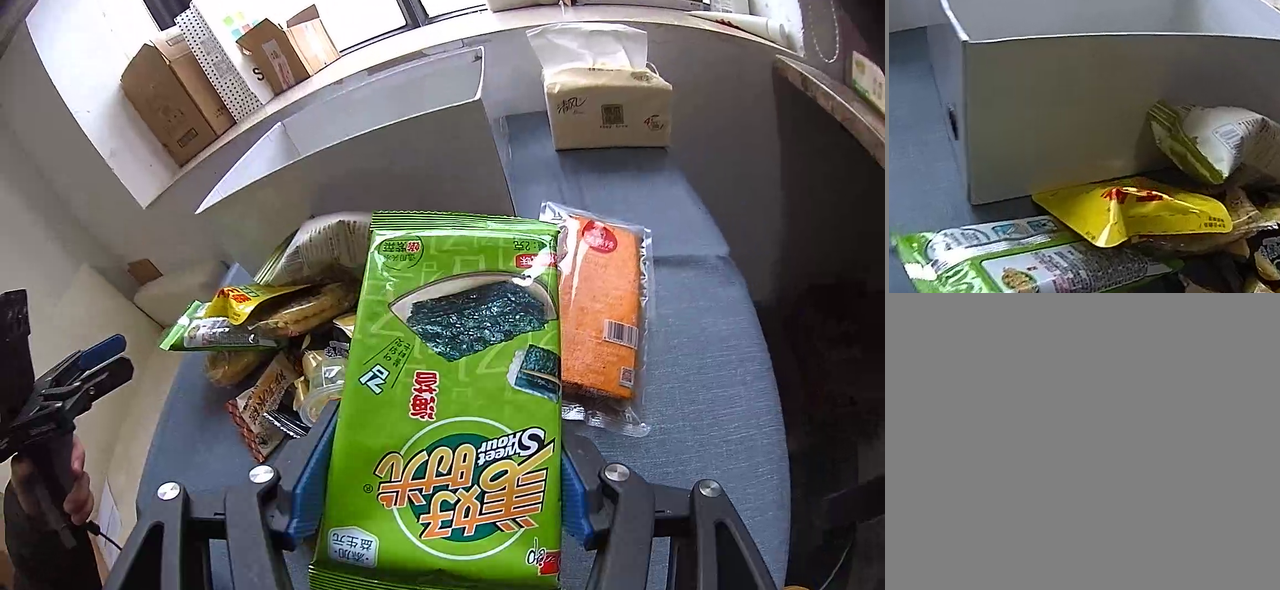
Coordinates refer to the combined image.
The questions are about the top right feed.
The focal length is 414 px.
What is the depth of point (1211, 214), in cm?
19.2
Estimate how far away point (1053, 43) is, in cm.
20.2
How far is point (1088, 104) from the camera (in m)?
0.242
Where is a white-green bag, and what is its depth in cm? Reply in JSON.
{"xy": [1232, 143], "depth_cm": 22.4}
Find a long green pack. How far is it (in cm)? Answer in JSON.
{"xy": [1016, 276], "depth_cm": 18.0}
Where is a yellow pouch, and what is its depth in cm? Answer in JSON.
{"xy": [1131, 213], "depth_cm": 19.2}
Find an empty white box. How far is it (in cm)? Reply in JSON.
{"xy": [1124, 69], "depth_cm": 23.0}
